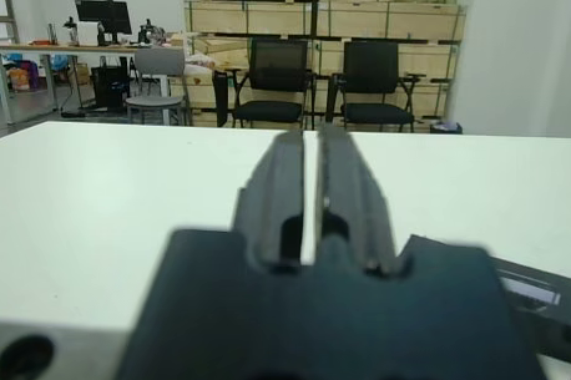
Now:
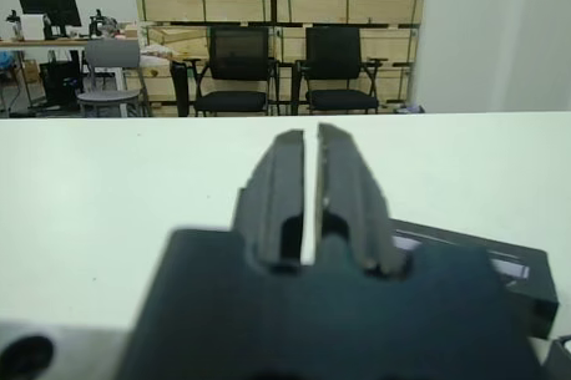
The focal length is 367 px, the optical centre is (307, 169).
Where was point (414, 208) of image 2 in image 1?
[448, 230]
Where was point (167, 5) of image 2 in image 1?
[213, 17]
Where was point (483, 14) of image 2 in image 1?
[526, 32]
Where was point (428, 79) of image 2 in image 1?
[467, 96]
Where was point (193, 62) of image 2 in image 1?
[234, 72]
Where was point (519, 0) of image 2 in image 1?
[565, 20]
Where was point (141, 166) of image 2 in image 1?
[191, 172]
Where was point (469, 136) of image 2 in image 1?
[507, 159]
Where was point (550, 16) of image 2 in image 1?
out of view
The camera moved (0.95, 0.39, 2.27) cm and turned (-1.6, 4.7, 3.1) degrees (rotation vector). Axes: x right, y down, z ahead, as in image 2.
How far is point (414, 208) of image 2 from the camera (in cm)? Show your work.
Match in image 1: (448, 230)
Lens distortion: small
Without the rotation = (448, 230) rotated by (1.6, -4.7, -3.1) degrees = (417, 211)
Shift in x = 417 - 414 = 3 px, too small to triangulate
Depth: about 33.3 cm
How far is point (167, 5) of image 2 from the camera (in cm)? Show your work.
Match in image 1: (213, 17)
Lens distortion: small
Without the rotation = (213, 17) rotated by (1.6, -4.7, -3.1) degrees = (170, 7)
Shift in x = 170 - 167 = 3 px, too small to triangulate
Depth: about 258.8 cm
